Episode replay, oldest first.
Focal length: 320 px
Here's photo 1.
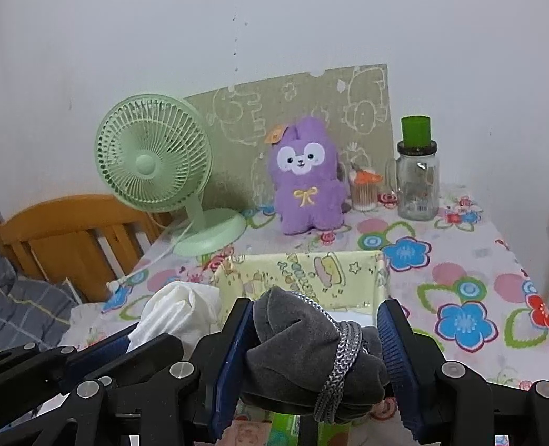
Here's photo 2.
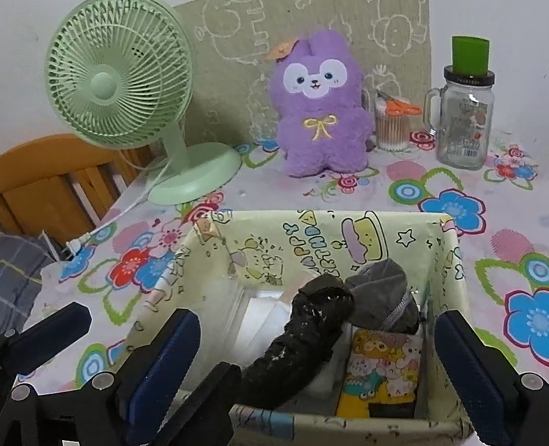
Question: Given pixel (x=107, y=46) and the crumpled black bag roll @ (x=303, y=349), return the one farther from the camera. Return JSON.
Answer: {"value": "pixel (x=107, y=46)"}

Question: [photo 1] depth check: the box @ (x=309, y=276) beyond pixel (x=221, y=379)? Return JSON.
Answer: {"value": true}

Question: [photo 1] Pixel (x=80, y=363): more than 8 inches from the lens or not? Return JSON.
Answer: {"value": false}

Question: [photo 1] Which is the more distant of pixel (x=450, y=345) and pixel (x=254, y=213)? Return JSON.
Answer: {"value": "pixel (x=254, y=213)"}

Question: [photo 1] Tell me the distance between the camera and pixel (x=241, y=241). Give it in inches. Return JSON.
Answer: {"value_in": 25.3}

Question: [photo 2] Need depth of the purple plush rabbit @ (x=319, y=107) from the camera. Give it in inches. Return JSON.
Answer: {"value_in": 16.5}

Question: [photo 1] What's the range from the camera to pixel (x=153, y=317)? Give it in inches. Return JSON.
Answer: {"value_in": 5.8}

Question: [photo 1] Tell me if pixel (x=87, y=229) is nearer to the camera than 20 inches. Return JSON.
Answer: {"value": false}

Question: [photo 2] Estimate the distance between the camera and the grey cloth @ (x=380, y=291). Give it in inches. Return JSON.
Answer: {"value_in": 8.4}

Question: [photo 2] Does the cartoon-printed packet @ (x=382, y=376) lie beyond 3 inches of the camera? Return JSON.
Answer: {"value": true}

